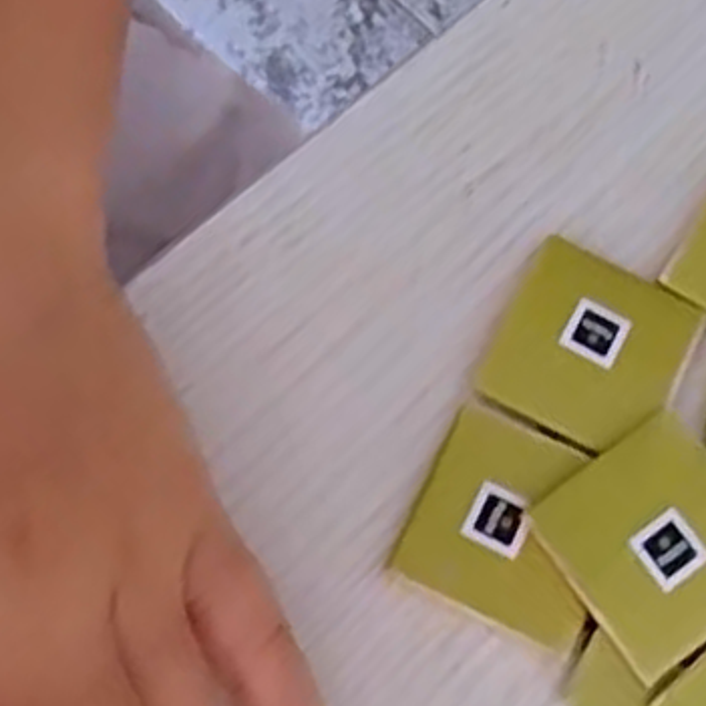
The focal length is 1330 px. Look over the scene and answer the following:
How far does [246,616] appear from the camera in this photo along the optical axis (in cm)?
23.5

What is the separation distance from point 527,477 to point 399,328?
0.039 meters

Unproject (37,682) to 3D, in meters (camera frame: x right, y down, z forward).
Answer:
(-0.046, 0.048, 0.204)

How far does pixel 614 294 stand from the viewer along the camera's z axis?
0.263m

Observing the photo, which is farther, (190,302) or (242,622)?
(190,302)

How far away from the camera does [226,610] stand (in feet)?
0.763

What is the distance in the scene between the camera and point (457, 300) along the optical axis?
268 millimetres

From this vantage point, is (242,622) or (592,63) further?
(592,63)

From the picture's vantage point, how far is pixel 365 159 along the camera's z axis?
0.283m

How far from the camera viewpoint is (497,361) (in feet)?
0.858

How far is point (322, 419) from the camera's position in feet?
0.847

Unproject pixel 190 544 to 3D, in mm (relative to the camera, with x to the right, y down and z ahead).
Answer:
(-27, 32, 232)

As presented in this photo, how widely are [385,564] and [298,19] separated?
2.985ft

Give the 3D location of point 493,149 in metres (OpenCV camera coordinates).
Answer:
(0.030, -0.043, 0.280)

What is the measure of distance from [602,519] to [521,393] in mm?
29

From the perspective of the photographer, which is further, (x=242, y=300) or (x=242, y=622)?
(x=242, y=300)

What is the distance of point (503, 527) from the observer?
0.250m

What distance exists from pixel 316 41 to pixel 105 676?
3.082 feet

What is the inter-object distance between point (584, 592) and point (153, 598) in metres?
0.076

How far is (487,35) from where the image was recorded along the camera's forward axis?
11.48 inches

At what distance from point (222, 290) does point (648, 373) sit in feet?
0.282
